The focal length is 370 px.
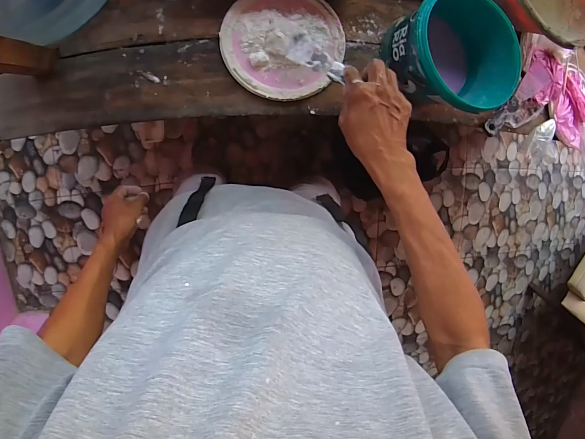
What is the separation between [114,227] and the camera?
48.2 cm

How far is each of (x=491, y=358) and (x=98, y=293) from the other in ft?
1.457

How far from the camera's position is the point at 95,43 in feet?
1.492

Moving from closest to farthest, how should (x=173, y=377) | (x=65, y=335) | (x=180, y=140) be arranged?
(x=173, y=377), (x=65, y=335), (x=180, y=140)

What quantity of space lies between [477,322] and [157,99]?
510mm

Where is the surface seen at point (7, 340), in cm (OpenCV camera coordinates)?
(-22.4, 9.4, 21.5)

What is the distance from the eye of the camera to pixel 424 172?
117.4 cm

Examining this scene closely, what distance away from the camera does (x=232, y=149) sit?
126.5 cm

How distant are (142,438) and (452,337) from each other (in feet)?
1.040

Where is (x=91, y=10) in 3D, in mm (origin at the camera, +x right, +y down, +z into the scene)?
(-273, -304, 402)

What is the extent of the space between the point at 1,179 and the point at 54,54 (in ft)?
3.468

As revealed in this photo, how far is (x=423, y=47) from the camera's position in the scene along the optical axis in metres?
0.385

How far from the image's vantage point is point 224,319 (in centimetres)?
23.7

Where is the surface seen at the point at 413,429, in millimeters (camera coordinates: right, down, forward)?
(80, 129, 195)

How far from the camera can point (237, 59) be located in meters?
0.496

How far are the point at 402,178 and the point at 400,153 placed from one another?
2.8cm

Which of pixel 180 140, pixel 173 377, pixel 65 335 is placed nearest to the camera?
pixel 173 377

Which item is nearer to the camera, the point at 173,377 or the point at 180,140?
the point at 173,377

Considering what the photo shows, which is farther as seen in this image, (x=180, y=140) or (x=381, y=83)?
(x=180, y=140)

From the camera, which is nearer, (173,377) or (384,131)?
(173,377)

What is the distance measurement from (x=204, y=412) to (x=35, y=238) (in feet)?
4.675

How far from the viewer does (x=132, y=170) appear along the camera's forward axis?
1.200m

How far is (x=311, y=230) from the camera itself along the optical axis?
0.349 metres
